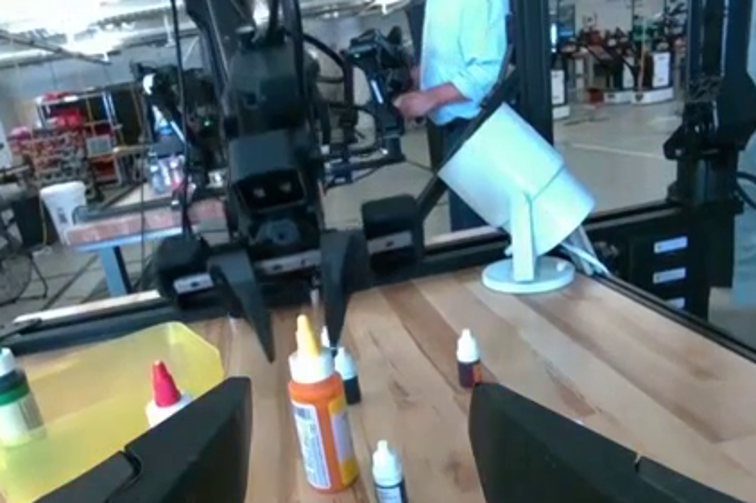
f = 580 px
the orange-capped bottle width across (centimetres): 3.4
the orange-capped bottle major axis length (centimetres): 12.0
